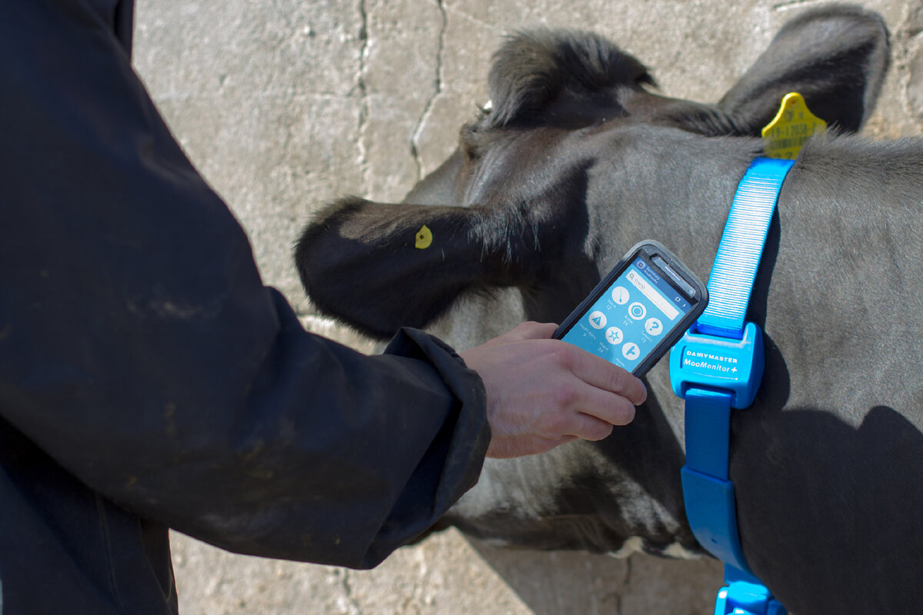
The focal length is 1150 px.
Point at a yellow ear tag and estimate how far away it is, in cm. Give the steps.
Pixel: (790, 128)
Opposite edges: (770, 157), (807, 104)
Apparent size = sqrt((807 - 770)^2 + (157 - 104)^2) = 65 px
Actual size ≈ 6.5 cm
Depth = focal length * actual size / apparent size = 1150 * 6.5 / 65 = 115.0 cm
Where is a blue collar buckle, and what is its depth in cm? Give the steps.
Pixel: (719, 364)
Opposite edges: (670, 364), (762, 364)
Apparent size = 762 - 670 = 92 px
Actual size ≈ 7.8 cm
Depth = focal length * actual size / apparent size = 1150 * 7.8 / 92 = 97.5 cm
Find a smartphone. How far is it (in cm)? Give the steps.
Pixel: (637, 310)
Opposite edges: (583, 348), (691, 271)
Apparent size = sqrt((691 - 583)^2 + (348 - 271)^2) = 133 px
Actual size ≈ 11.4 cm
Depth = focal length * actual size / apparent size = 1150 * 11.4 / 133 = 98.6 cm
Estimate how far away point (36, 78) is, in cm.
69.8
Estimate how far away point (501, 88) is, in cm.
120.0
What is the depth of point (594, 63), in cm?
124.8
